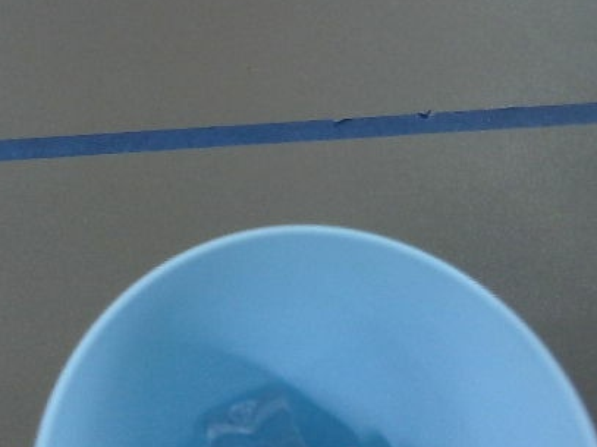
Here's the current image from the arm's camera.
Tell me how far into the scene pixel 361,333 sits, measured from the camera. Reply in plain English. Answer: About 13.6 centimeters.
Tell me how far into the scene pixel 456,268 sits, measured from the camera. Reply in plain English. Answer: About 21.5 centimeters.
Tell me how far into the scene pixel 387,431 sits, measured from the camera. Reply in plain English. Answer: About 15.0 centimeters.
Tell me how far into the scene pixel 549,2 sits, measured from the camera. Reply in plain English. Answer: About 29.1 centimeters.
